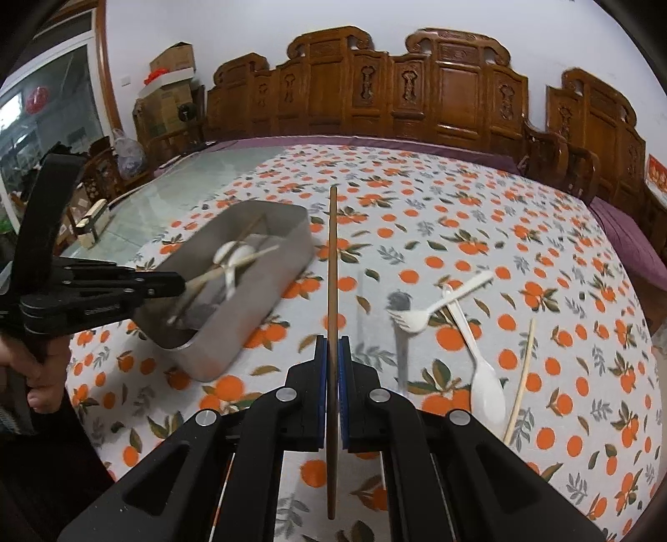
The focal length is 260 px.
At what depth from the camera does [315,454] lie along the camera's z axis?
5.86 inches

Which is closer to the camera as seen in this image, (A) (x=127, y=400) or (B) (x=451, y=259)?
(A) (x=127, y=400)

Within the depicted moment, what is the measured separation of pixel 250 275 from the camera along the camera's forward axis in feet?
0.675

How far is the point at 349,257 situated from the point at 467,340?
0.160 metres

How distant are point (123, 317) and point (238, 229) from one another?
228 mm

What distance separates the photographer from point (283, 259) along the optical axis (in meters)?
0.246

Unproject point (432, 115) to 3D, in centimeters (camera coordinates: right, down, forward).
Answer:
(47.8, -79.4, 97.1)

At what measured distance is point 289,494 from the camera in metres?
0.127

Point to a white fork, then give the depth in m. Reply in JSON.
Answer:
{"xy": [416, 320], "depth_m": 0.220}

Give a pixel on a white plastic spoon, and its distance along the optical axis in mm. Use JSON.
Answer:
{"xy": [479, 359], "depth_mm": 173}

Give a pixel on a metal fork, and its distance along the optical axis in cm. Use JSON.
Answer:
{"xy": [397, 334], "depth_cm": 21.6}

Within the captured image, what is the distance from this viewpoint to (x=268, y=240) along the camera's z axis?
0.331m

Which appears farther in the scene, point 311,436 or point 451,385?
point 451,385

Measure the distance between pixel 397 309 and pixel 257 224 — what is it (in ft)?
0.714

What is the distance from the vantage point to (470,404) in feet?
0.525

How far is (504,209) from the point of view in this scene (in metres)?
0.359

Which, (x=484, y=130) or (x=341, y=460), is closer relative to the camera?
(x=341, y=460)

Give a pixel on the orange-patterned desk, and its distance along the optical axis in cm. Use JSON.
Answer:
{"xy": [479, 217], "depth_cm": 34.2}

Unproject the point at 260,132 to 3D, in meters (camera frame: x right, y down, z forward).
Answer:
(-0.465, -0.972, 1.432)

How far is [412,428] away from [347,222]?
0.314 meters

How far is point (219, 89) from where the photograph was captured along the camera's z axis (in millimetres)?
1382
